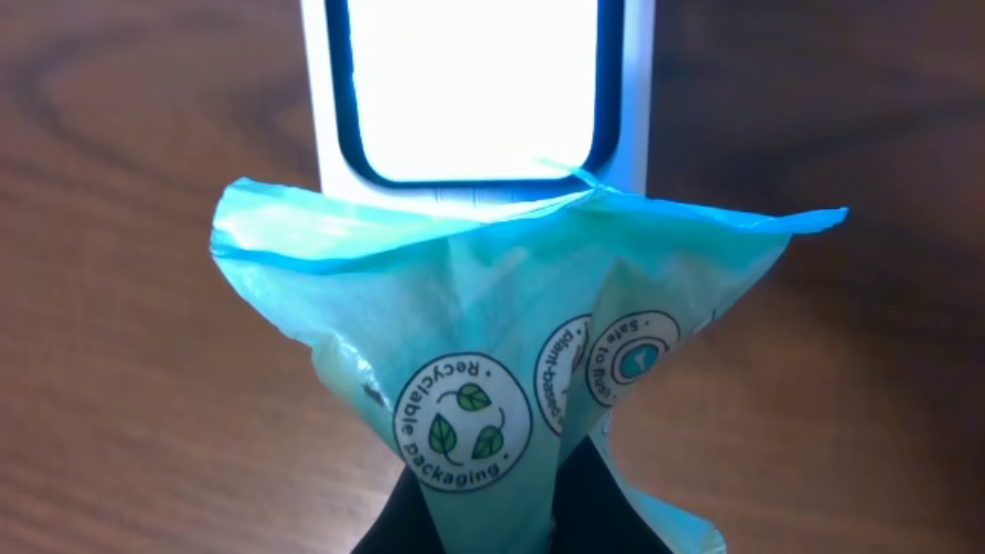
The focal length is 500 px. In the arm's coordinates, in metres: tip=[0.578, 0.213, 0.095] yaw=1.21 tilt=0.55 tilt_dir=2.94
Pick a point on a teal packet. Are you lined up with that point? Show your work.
Teal packet: pixel (487, 320)
Going straight down, the gripper lands at: (514, 395)
Offset right in the image ≈ 0.004 m
Offset up in the image ≈ 0.026 m
Image right, in the arm's axes = (cos(yaw), sin(yaw)) = (cos(1.21), sin(1.21)) = (0.353, 0.936)
Image up, in the arm's axes = (-sin(yaw), cos(yaw)) = (-0.936, 0.353)
Move = offset right * image right + offset up * image up = 0.004 * (0.353, 0.936) + 0.026 * (-0.936, 0.353) = (-0.023, 0.013) m
Goal = tip + move = (0.578, 0.213) + (-0.023, 0.013) = (0.555, 0.226) m
Length of the move = sqrt((-0.023)^2 + 0.013^2) = 0.026 m
Lined up (within 0.02 m)? 0.026 >= 0.02, so no
